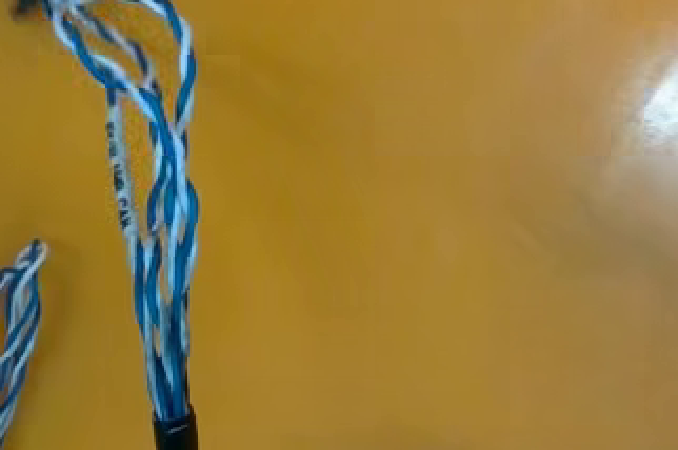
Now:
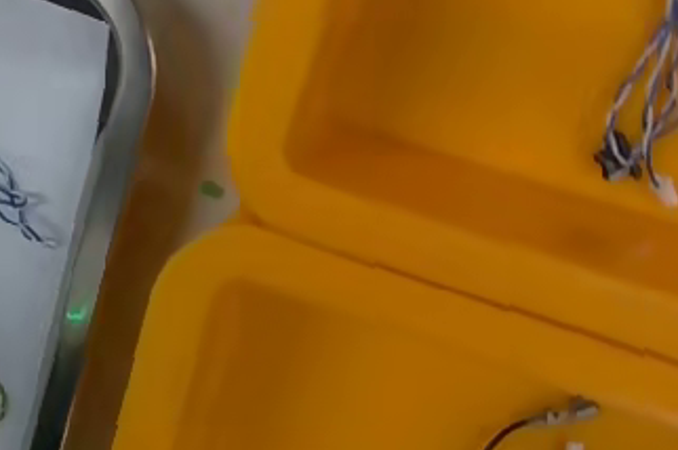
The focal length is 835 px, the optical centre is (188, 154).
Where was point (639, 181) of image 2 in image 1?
out of view
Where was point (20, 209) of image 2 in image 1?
out of view
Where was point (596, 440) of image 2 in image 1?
out of view
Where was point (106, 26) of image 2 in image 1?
out of view
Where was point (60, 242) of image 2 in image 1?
out of view
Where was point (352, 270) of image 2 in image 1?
out of view
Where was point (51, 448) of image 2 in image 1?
out of view
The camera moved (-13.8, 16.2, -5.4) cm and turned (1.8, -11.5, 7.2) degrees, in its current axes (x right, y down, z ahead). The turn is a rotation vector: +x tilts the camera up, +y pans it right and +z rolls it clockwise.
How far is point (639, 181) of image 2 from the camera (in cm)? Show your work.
In image 1: out of view, so can't triangulate
Depth by eye ≈ 24.8 cm
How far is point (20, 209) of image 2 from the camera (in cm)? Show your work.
In image 1: out of view, so can't triangulate
Depth by eye ≈ 30.2 cm
